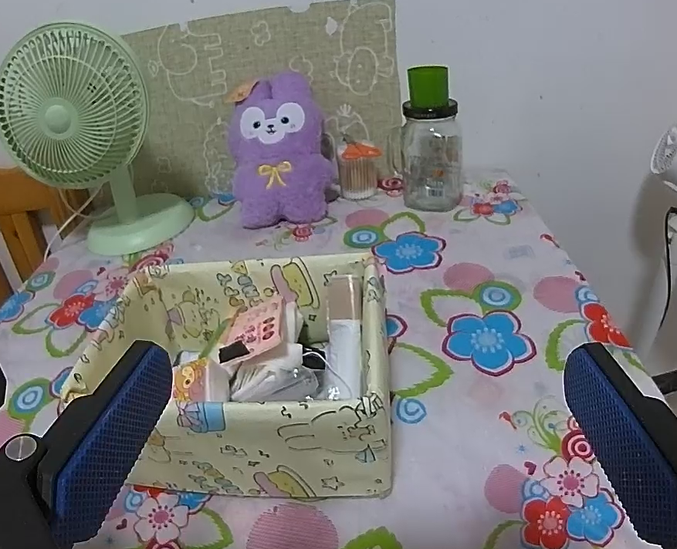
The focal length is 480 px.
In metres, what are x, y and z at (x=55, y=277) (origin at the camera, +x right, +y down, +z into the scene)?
(-0.388, 0.015, 0.573)

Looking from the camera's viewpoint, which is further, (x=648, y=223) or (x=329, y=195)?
(x=648, y=223)

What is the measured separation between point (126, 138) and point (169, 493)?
40.9 centimetres

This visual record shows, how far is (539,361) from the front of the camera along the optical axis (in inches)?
14.28

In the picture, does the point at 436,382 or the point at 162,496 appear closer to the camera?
the point at 162,496

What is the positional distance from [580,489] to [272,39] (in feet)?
2.16

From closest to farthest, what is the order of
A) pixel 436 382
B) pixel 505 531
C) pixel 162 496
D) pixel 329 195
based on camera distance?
1. pixel 505 531
2. pixel 162 496
3. pixel 436 382
4. pixel 329 195

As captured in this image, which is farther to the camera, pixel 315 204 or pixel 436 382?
pixel 315 204

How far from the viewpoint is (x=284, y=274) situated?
0.36 m

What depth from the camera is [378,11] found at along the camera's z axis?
602 mm

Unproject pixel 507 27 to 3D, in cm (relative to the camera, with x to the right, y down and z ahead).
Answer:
(25.1, -36.3, 60.5)

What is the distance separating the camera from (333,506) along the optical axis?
281mm

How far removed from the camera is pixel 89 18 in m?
0.60

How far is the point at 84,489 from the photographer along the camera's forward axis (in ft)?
0.22

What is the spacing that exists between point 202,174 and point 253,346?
52.4 cm

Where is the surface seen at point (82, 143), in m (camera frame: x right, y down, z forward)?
(-0.305, -0.145, 0.489)

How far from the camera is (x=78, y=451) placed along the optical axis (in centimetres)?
6.9

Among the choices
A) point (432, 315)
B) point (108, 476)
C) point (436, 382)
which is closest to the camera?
point (108, 476)

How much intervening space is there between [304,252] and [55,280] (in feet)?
1.13

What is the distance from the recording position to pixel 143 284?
36.1 cm

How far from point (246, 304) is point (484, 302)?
22.1 cm

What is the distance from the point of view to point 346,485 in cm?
27.1

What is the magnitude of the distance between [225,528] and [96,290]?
0.38 meters
